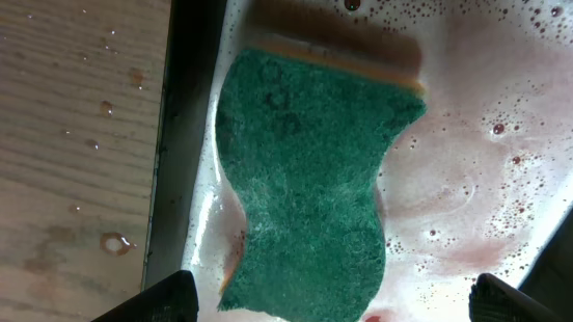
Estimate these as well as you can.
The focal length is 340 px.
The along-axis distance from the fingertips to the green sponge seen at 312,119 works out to 2.0 in.
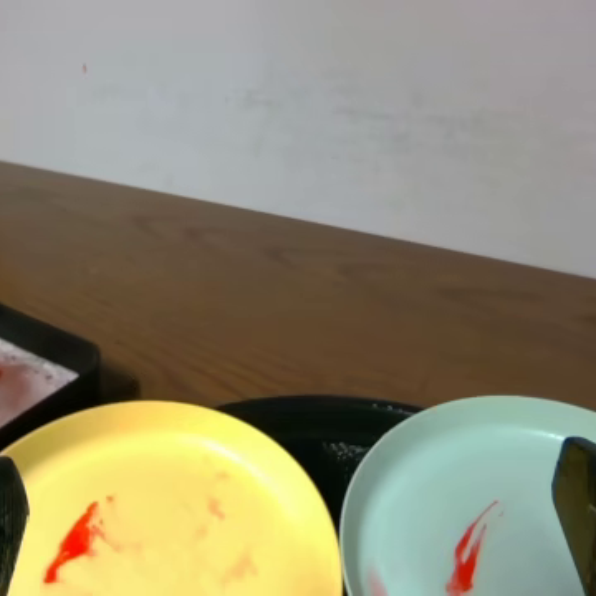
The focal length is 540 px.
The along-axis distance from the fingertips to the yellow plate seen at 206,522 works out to 5.2 in.
